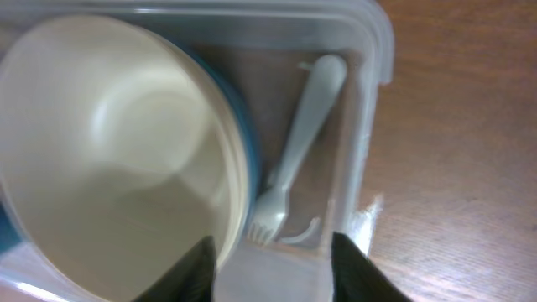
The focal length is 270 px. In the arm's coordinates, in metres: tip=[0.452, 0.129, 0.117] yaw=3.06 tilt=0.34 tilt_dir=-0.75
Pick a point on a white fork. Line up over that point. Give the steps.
White fork: at (329, 70)
Going straight down, the gripper lands at: (309, 161)
Error right in the image ≈ 0.013 m
Error up in the image ≈ 0.066 m
Image right, in the arm's axes = (cos(yaw), sin(yaw)) = (cos(3.06), sin(3.06)) = (-0.997, 0.082)
Image up, in the arm's axes = (-sin(yaw), cos(yaw)) = (-0.082, -0.997)
Move = error right * image right + error up * image up = 0.013 * (-0.997, 0.082) + 0.066 * (-0.082, -0.997) = (-0.018, -0.065) m
Goal = tip + move = (0.452, 0.129) + (-0.018, -0.065) = (0.434, 0.064) m
Distance to move = sqrt((-0.018)^2 + (-0.065)^2) = 0.067 m
Lined up already (within 0.02 m)? 0.067 >= 0.02, so no
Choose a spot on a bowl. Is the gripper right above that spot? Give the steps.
Bowl: at (123, 162)
Going straight down, the gripper lands at: (309, 161)
Error right in the image ≈ -0.147 m
Error up in the image ≈ -0.005 m
Image right, in the arm's axes = (cos(yaw), sin(yaw)) = (cos(3.06), sin(3.06)) = (-0.997, 0.082)
Image up, in the arm's axes = (-sin(yaw), cos(yaw)) = (-0.082, -0.997)
Move = error right * image right + error up * image up = -0.147 * (-0.997, 0.082) + (-0.005) * (-0.082, -0.997) = (0.147, -0.007) m
Goal = tip + move = (0.452, 0.129) + (0.147, -0.007) = (0.599, 0.122) m
Distance to move = sqrt(0.147^2 + (-0.007)^2) = 0.147 m
Lined up (within 0.02 m)? 0.147 >= 0.02, so no
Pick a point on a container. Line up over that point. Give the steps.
Container: at (256, 38)
Going straight down, the gripper lands at: (309, 161)
Error right in the image ≈ -0.042 m
Error up in the image ≈ 0.091 m
Image right, in the arm's axes = (cos(yaw), sin(yaw)) = (cos(3.06), sin(3.06)) = (-0.997, 0.082)
Image up, in the arm's axes = (-sin(yaw), cos(yaw)) = (-0.082, -0.997)
Move = error right * image right + error up * image up = -0.042 * (-0.997, 0.082) + 0.091 * (-0.082, -0.997) = (0.034, -0.094) m
Goal = tip + move = (0.452, 0.129) + (0.034, -0.094) = (0.486, 0.035) m
Distance to move = sqrt(0.034^2 + (-0.094)^2) = 0.100 m
Lined up already (within 0.02 m)? 0.100 >= 0.02, so no
